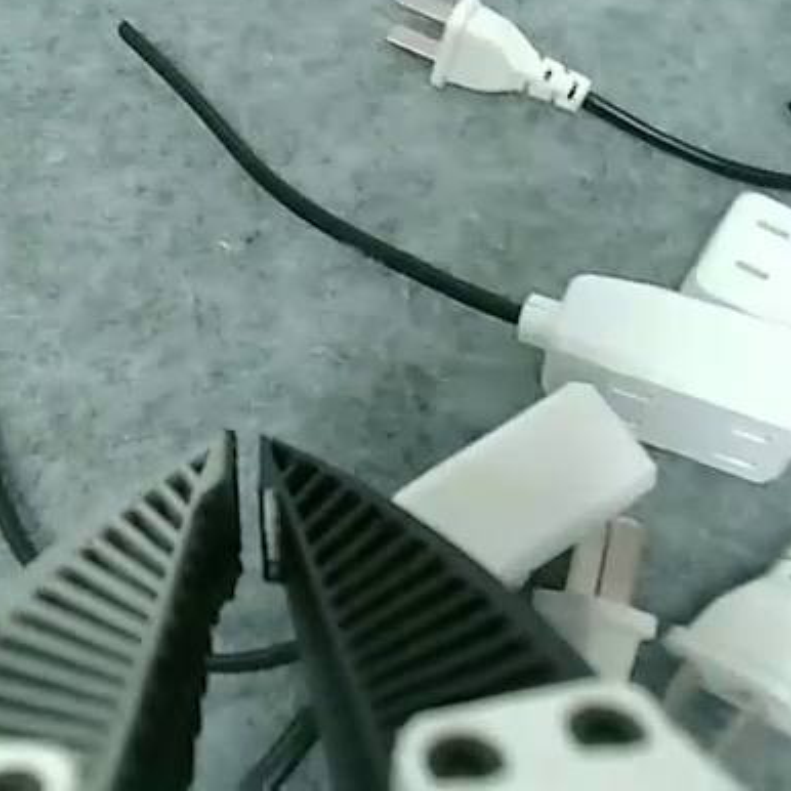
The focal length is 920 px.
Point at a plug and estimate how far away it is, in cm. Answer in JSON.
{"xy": [476, 52], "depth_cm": 22.9}
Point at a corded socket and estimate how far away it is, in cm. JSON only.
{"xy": [773, 263], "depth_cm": 19.3}
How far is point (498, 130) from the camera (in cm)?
23.7
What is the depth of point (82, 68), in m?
0.248
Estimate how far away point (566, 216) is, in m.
0.224
